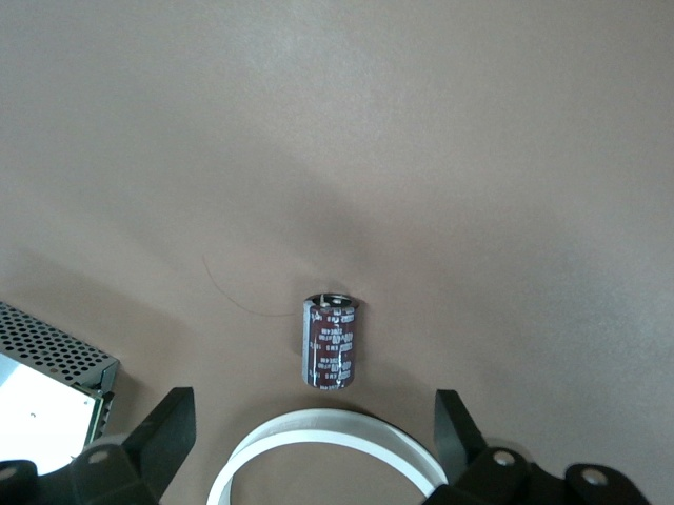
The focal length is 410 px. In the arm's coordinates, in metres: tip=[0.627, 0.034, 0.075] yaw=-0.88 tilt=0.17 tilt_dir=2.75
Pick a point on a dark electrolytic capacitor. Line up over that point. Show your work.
Dark electrolytic capacitor: pixel (331, 312)
Going straight down, the gripper lands at: (336, 358)
Gap right in the picture ≈ -0.002 m
Gap up in the picture ≈ 0.025 m
Picture right, in the arm's axes = (cos(yaw), sin(yaw)) = (cos(-0.88), sin(-0.88)) = (0.637, -0.771)
Picture up, in the arm's axes = (-sin(yaw), cos(yaw)) = (0.771, 0.637)
Move = gap right × picture right + gap up × picture up = -0.002 × (0.637, -0.771) + 0.025 × (0.771, 0.637) = (0.018, 0.017) m
New position = tip + move = (0.627, 0.034) + (0.018, 0.017) = (0.645, 0.051) m
Distance to move = √(0.018² + 0.017²) = 0.025 m
Lined up before moving (within 0.02 m)? 0.025 ≥ 0.02, so no
